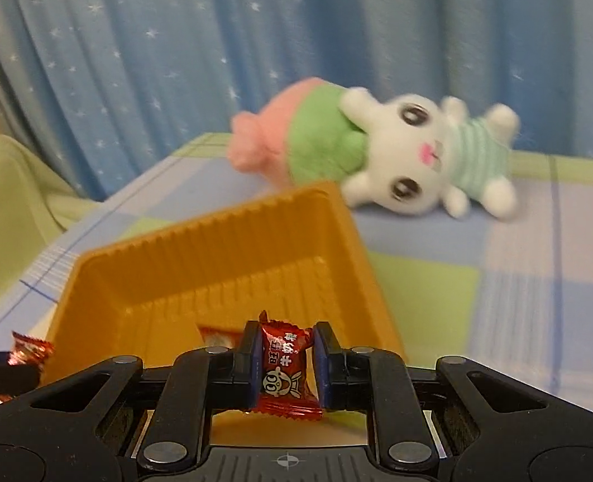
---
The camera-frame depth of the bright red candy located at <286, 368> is 13.0 centimetres.
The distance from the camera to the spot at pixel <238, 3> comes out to 63.2 centimetres.
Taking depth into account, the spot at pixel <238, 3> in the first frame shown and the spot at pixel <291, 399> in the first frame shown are 68.7 centimetres apart.
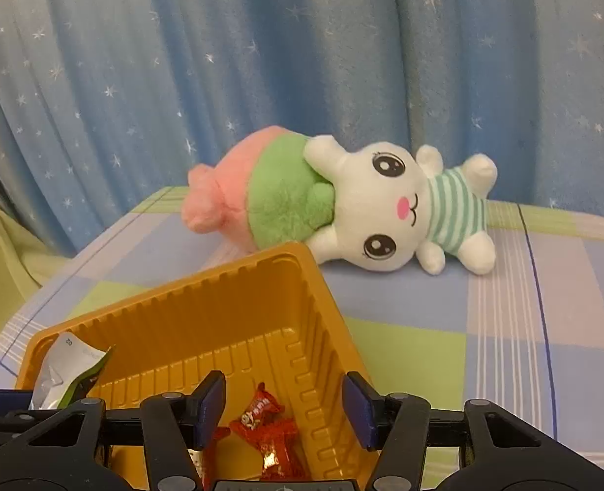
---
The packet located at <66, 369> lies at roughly 17.5 centimetres from the camera.
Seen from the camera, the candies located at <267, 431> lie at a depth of 22.0 centimetres.
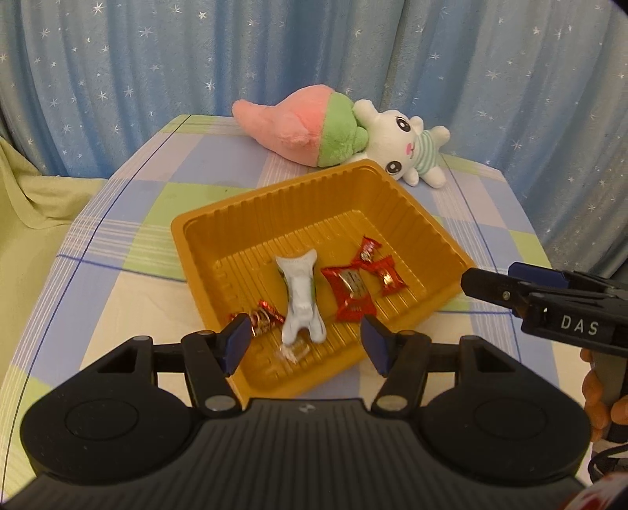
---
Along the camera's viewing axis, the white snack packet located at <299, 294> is 29.3 centimetres out.
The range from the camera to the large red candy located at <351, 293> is 29.4 centimetres.
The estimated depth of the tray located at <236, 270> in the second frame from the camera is 28.4 centimetres.
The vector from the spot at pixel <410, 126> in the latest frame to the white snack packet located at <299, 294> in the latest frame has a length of 33.1 centimetres.
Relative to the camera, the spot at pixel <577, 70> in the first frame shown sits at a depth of 43.1 centimetres.
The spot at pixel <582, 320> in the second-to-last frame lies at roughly 25.5 centimetres from the camera.
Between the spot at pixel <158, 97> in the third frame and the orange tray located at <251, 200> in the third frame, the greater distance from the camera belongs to the spot at pixel <158, 97> in the third frame.
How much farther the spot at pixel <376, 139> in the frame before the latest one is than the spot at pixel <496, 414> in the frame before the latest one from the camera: 40.0 centimetres.
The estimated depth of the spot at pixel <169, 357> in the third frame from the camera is 8.7 centimetres.
